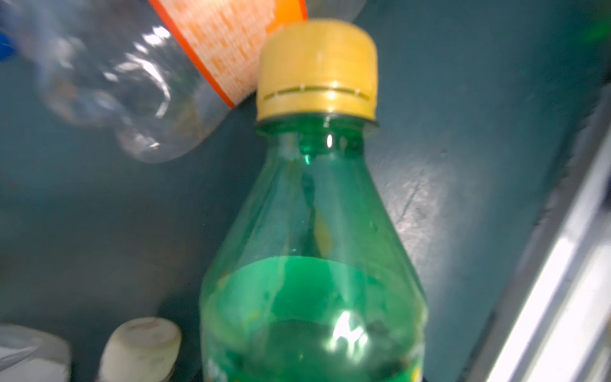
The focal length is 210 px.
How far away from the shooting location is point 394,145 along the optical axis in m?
0.112

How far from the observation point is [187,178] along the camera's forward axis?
121mm

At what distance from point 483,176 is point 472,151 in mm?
13

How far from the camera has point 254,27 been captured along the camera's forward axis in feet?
0.239

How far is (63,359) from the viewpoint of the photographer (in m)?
0.128

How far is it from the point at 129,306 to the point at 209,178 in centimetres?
8.8

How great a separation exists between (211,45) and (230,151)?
5.2 centimetres

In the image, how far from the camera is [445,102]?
4.29 inches

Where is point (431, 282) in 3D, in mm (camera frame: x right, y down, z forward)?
(71, 37, 116)

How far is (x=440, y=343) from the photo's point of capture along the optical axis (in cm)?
11.7

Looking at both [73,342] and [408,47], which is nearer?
[408,47]

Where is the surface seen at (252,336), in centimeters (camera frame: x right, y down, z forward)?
(-1.2, 3.0, 5.5)

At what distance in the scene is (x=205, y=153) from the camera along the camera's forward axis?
11.9 centimetres

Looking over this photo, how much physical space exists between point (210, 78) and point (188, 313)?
0.117m

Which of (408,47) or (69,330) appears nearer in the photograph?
(408,47)

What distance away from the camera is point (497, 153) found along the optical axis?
0.109 m
